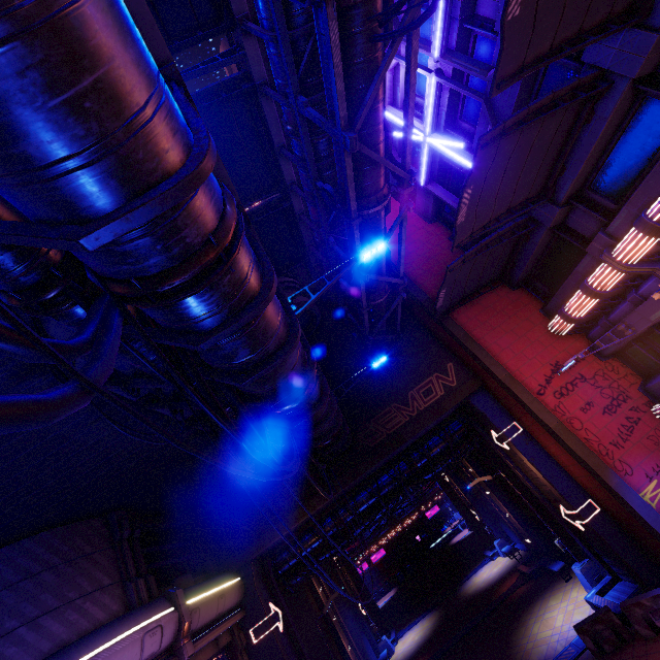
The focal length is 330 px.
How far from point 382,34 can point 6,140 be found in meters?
6.62

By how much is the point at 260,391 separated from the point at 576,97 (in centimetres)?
1142

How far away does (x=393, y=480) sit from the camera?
701 inches

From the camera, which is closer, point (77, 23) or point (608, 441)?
point (77, 23)

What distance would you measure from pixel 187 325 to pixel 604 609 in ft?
55.9

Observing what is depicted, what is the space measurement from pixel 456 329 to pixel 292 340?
11.6 m

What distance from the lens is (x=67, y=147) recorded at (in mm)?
2330

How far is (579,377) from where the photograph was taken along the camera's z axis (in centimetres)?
1380

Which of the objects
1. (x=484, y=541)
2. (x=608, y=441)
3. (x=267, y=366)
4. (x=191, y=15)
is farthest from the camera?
(x=484, y=541)

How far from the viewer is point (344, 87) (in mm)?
7129

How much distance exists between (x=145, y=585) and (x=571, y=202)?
62.0ft

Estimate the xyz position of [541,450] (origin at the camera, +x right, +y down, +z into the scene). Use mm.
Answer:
(9392, 5324, 14625)

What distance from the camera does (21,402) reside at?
170 cm

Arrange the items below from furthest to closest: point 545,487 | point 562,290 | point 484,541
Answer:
point 484,541 > point 545,487 > point 562,290

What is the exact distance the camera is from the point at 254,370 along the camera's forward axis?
18.9 feet

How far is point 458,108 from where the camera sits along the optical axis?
45.4 ft

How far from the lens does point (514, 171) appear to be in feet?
33.3

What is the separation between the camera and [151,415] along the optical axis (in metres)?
8.77

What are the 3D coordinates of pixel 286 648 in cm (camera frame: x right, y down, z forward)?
(-181, 1315, 1364)

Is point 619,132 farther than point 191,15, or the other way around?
point 619,132

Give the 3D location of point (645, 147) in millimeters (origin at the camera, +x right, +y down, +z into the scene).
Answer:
(9055, -5231, 9484)

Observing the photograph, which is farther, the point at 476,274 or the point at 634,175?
the point at 476,274

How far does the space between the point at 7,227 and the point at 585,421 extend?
55.7 ft
